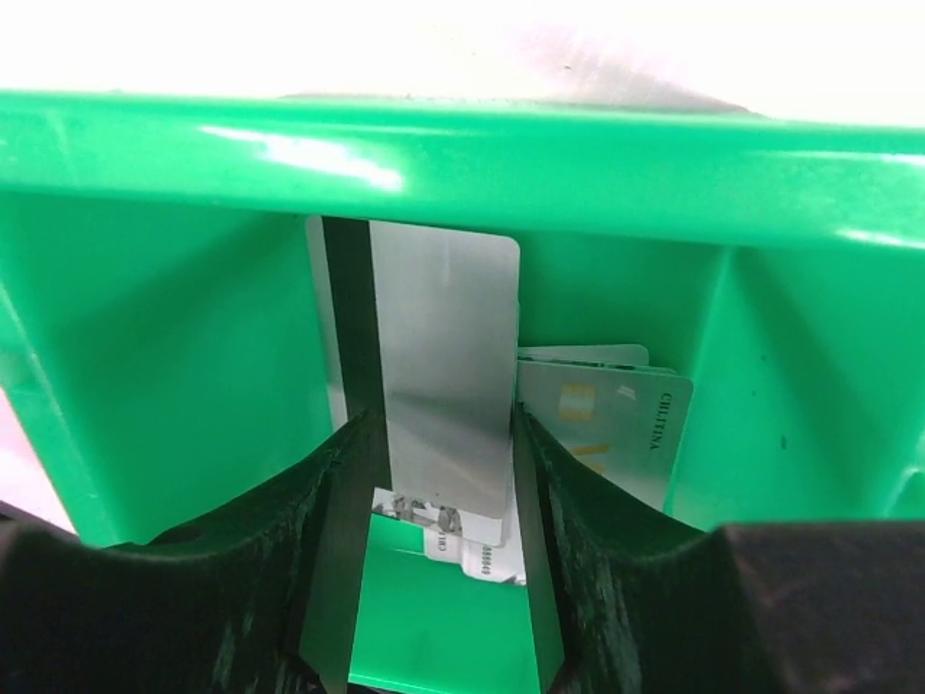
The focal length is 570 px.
1. Right or left: which way to slide the gripper toward the bin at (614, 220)?
right
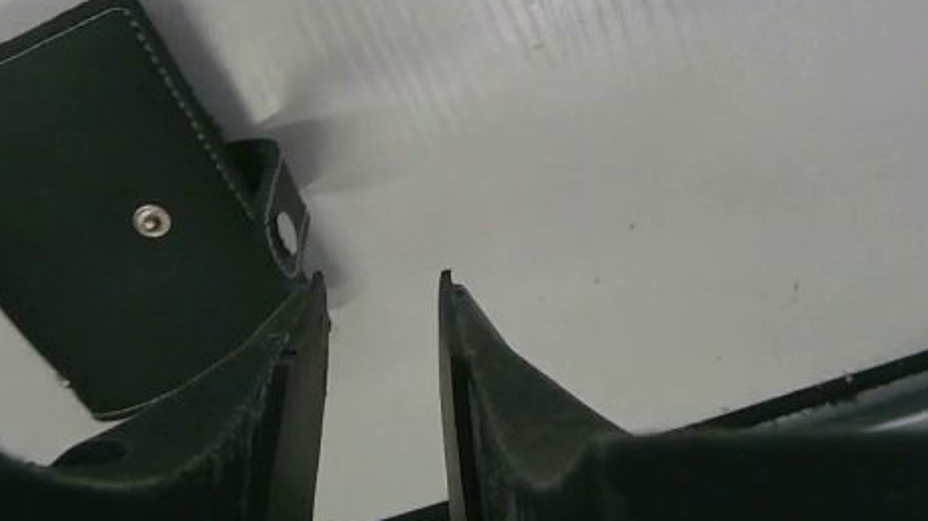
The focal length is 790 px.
2. Right or left: which way to slide the gripper toward the card holder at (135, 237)?
left
